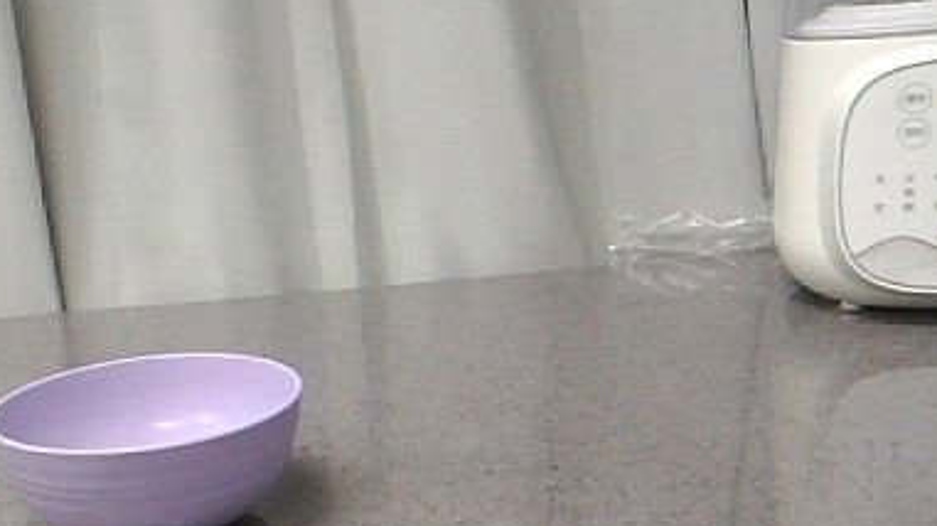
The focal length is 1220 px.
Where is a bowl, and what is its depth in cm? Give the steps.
Position in the image: (141, 453)
Edge pixels: (1, 451), (291, 451)
Size in pixels = 291 − 1 = 290 px
Actual size ≈ 11.3 cm
Depth = focal length × actual size / size in pixels = 1220 × 11.3 / 290 = 47.5 cm
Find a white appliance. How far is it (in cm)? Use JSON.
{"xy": [933, 104], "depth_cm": 67.2}
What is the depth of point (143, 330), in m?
0.88
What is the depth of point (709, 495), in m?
0.51
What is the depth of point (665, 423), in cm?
59.7
